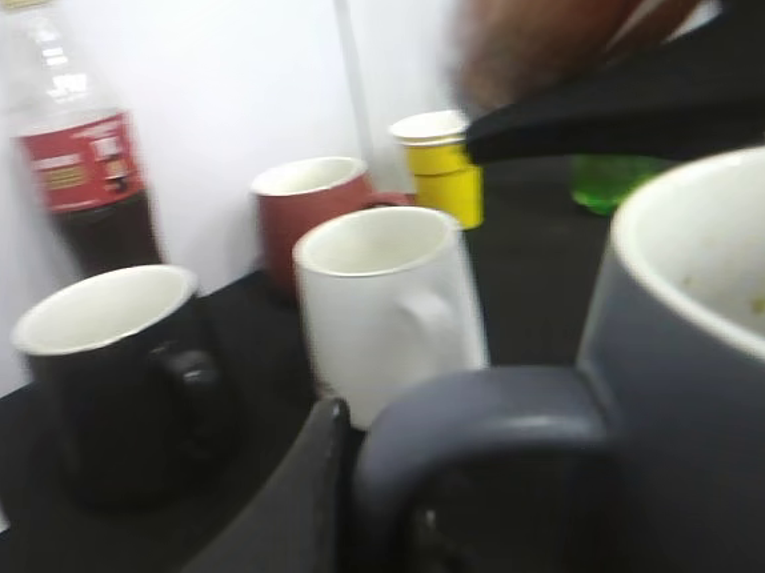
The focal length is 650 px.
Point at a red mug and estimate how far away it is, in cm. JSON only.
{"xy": [317, 203], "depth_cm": 42.6}
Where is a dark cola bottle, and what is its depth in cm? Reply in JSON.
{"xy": [77, 176], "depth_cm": 35.9}
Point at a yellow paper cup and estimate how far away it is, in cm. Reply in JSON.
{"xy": [437, 163], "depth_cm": 51.3}
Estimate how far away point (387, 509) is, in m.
0.085
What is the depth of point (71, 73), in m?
0.363
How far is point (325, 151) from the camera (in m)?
0.565
